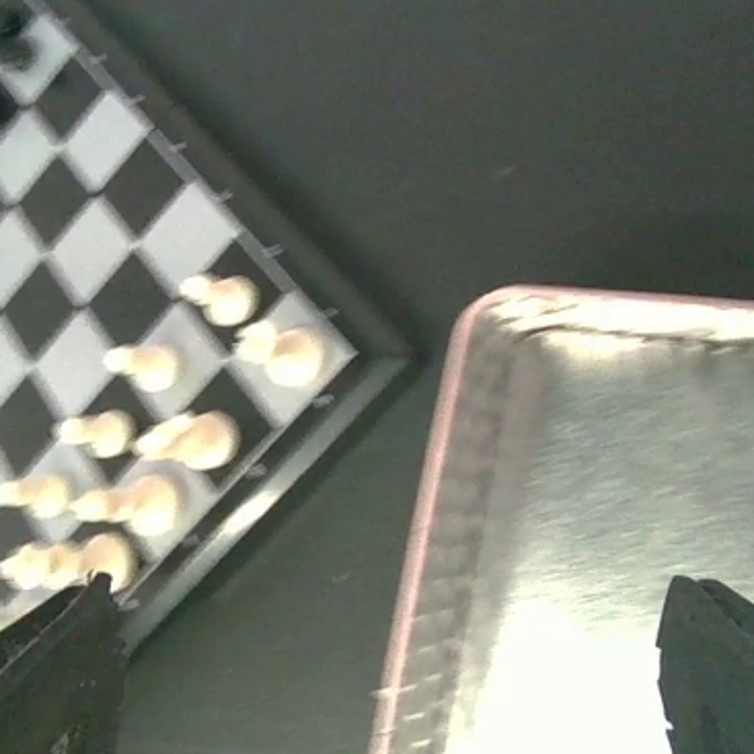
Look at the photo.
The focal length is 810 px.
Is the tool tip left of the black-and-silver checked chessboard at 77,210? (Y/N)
N
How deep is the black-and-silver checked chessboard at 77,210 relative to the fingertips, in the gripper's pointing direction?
23.0 cm
